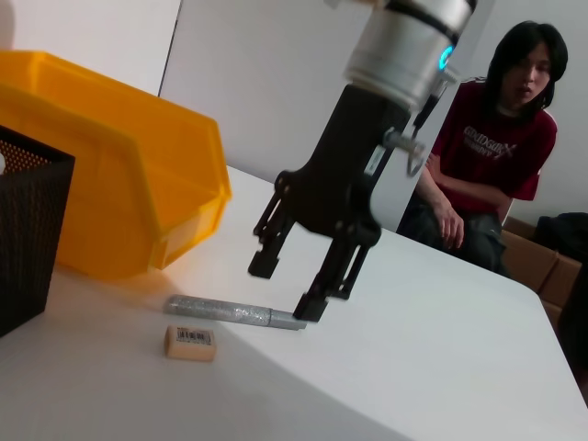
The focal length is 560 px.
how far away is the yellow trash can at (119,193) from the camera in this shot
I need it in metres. The depth is 0.39 m.
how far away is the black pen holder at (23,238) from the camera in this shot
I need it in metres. The depth is 0.32 m.
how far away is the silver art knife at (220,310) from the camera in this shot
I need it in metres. The depth is 0.43 m.
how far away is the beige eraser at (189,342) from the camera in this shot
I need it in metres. The depth is 0.37 m.
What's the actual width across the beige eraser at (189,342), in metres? Maybe 0.02 m.
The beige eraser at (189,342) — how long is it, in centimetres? 3 cm.
